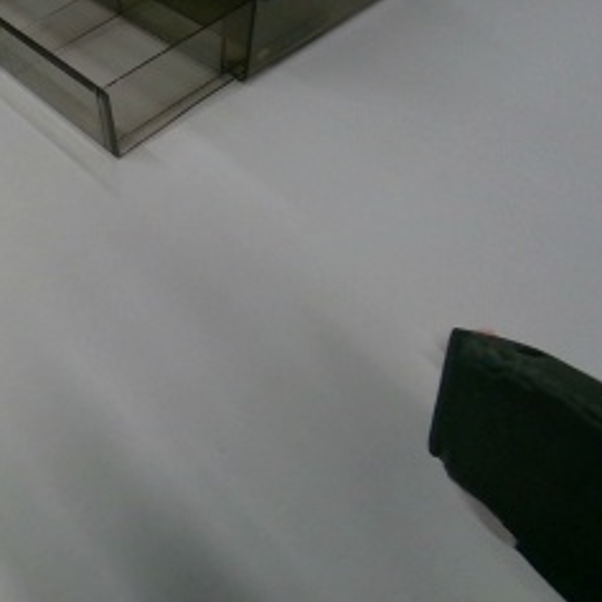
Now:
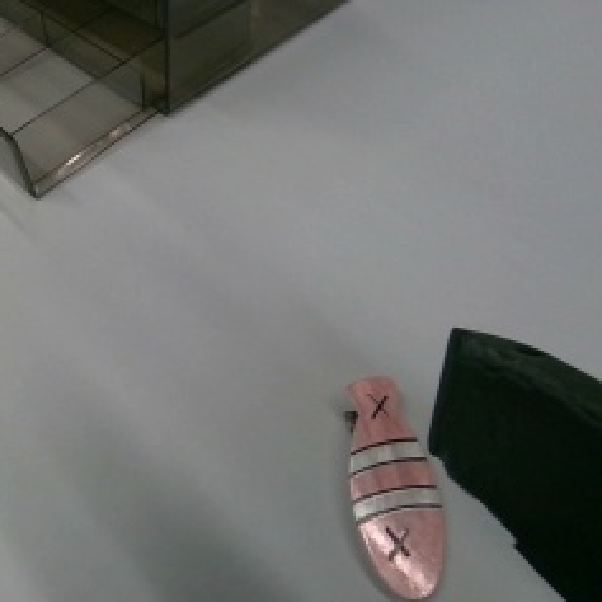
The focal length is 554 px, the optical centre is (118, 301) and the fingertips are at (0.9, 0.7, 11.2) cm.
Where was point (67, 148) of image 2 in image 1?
[146, 110]
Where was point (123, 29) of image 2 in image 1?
out of view
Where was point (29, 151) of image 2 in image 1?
[114, 108]
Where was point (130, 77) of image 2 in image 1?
[211, 41]
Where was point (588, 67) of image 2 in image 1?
out of view
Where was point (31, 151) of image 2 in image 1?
[115, 109]
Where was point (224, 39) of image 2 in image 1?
[303, 6]
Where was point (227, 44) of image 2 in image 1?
[305, 12]
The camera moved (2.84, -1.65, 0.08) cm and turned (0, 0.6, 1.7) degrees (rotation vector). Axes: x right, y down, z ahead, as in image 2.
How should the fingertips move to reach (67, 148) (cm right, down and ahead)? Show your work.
Same point in image 1: (146, 110)
Lens distortion: small
Corrected for the turn = (146, 110) rotated by (0, -0.6, -1.7) degrees = (135, 109)
Shift in x = 135 − 67 = 68 px
Pixels from centre = 135 − 118 = 17 px
Depth = (focal length × move right − pixels from centre × move ahead) ÷ shift = (554 × 2.84 − 17 × 0.08) ÷ 68 = (1573.36 − 1.36) ÷ 68 = 1572 ÷ 68 = 23.1 cm
Right of the camera = (x − centre x) × depth ÷ focal length = (67 − 118) × 23.1 ÷ 554 = -2.1 cm
Down from the camera = (y − centre y) × depth ÷ focal length = (148 − 301) × 23.1 ÷ 554 = -6.4 cm
Offset = (right, down, depth) − fingertips = (-2.1, -6.4, 23.1) − (0.9, 0.7, 11.2) = (-3.0, -7.1, 11.9) cm
Between the fingers? no
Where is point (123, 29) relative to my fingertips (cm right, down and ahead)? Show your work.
Same point in image 1: out of view, so can't triangulate
Depth by eye ≈ 26.9 cm
Right of the camera = (x − centre x) × depth ÷ focal length = (123 − 118) × 26.9 ÷ 554 = 0.2 cm
Down from the camera = (y − centre y) × depth ÷ focal length = (29 − 301) × 26.9 ÷ 554 = -13.2 cm
Offset = (right, down, depth) − fingertips = (0.2, -13.2, 26.9) − (0.9, 0.7, 11.2) = (-0.7, -13.9, 15.7) cm
Between the fingers? no
